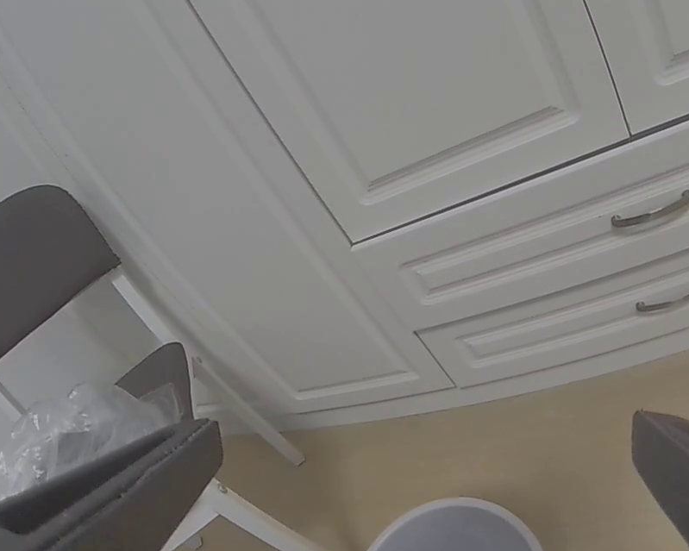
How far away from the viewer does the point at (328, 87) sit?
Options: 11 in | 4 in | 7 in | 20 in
20 in
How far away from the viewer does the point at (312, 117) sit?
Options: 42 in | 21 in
21 in
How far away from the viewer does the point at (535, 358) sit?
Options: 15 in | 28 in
28 in
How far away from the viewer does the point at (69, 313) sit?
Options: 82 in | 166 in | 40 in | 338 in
40 in
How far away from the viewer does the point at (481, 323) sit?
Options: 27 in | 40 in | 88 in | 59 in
27 in
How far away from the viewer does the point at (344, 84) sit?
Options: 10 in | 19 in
19 in
